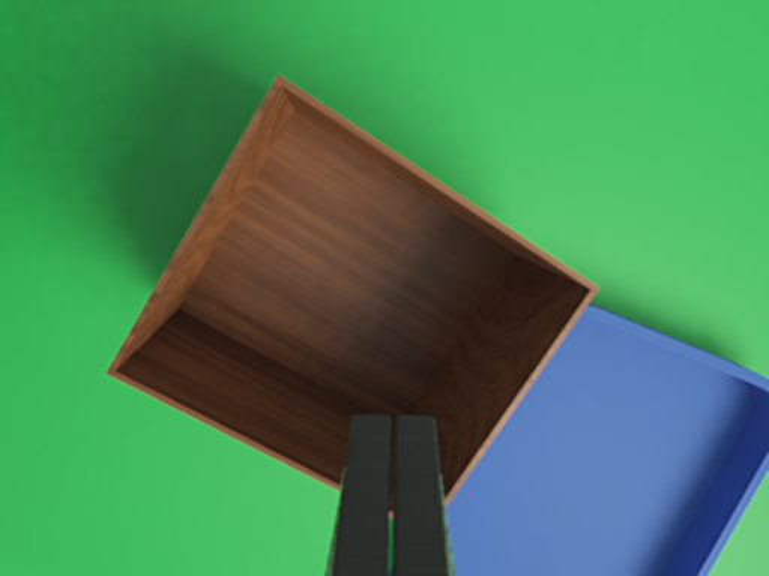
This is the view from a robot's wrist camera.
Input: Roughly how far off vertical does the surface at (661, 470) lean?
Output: ~90°
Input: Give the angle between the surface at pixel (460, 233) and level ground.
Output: ~1°
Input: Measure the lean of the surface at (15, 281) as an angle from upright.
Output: ~90°
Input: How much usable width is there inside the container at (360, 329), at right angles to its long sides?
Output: ~3.4 inches
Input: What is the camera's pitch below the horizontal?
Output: ~76°
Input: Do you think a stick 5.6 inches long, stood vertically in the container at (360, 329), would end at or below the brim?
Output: Nope
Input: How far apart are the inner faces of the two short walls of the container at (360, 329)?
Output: ~3.9 inches
